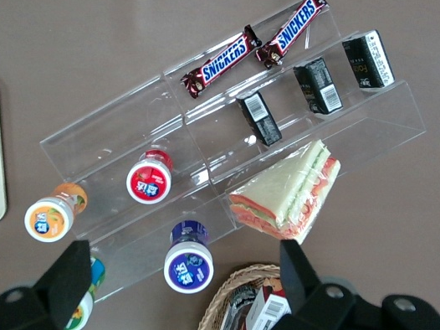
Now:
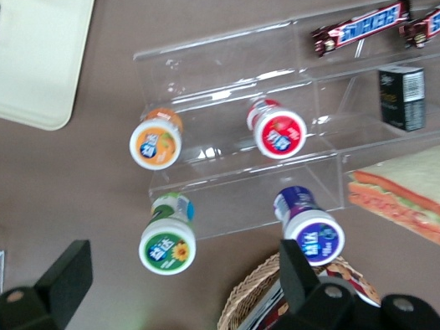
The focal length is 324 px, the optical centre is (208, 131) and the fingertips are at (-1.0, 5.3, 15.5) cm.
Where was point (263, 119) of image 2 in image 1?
[127, 174]
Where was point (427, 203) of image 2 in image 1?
[266, 211]
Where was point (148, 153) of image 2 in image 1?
[43, 229]
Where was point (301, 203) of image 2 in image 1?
[179, 238]
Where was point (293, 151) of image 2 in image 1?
[163, 193]
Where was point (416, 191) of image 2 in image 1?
[260, 203]
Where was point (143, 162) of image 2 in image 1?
[41, 238]
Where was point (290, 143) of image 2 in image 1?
[158, 188]
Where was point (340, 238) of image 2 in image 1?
[207, 262]
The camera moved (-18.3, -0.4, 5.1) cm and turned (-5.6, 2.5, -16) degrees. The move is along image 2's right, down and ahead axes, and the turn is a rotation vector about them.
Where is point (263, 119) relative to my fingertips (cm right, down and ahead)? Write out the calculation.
Same point in image 1: (127, 174)
Lens distortion: small
Corrected for the turn = (127, 174) rotated by (5.6, -2.5, 16) degrees = (108, 117)
Disparity in x = 108 − 263 = -155 px
Pixels from centre = 108 − 208 = -100 px
Depth = (focal length × move right − pixels from centre × move ahead) ÷ disparity = (324 × (-18.3) − (-100) × 5.1) ÷ (-155) = (-5929.2 − (-510)) ÷ (-155) = -5419.2 ÷ (-155) = 35.0 cm
Right of the camera = (x − centre x) × depth ÷ focal length = (263 − 208) × 35.0 ÷ 324 = 5.9 cm
Down from the camera = (y − centre y) × depth ÷ focal length = (119 − 131) × 35.0 ÷ 324 = -1.3 cm
From the fingertips = (right, down, depth) − fingertips = (5.9, -1.3, 35.0) − (-1.0, 5.3, 15.5) = (6.9, -6.6, 19.5) cm
Between the fingers? no
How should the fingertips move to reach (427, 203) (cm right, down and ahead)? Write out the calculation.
Same point in image 1: (266, 211)
Lens distortion: small
Corrected for the turn = (266, 211) rotated by (5.6, -2.5, 16) degrees = (231, 189)
Disparity in x = 231 − 427 = -196 px
Pixels from centre = 231 − 208 = 23 px
Depth = (focal length × move right − pixels from centre × move ahead) ÷ disparity = (324 × (-18.3) − 23 × 5.1) ÷ (-196) = (-5929.2 − 117.3) ÷ (-196) = -6046.5 ÷ (-196) = 30.8 cm
Right of the camera ≈ 21.0 cm
Down from the camera ≈ 6.9 cm
From the fingertips = (right, down, depth) − fingertips = (21.0, 6.9, 30.8) − (-1.0, 5.3, 15.5) = (22.0, 1.6, 15.3) cm
Between the fingers? no
